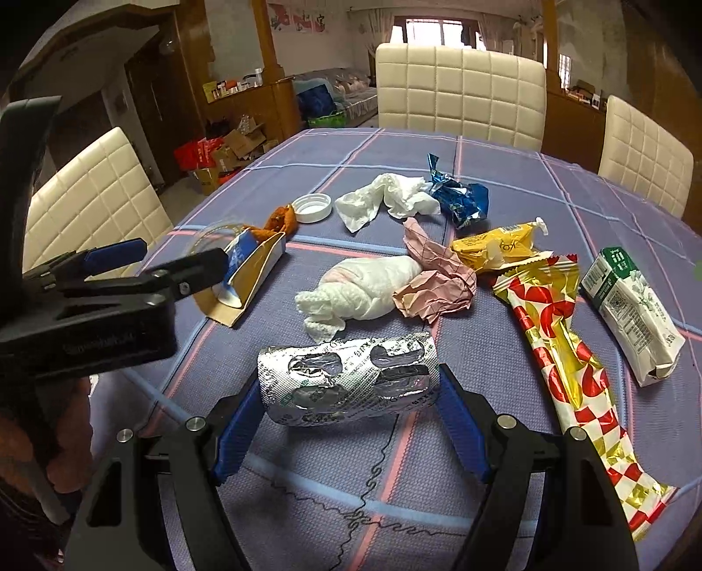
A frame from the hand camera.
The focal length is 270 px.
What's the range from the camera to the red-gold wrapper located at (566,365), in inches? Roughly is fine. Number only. 5
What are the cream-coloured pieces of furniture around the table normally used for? They are chairs, used for sitting on.
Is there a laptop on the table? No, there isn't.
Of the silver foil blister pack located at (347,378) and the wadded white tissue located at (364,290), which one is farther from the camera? wadded white tissue
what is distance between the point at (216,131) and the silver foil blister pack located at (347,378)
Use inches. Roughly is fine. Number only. 100
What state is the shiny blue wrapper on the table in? Crumpled up
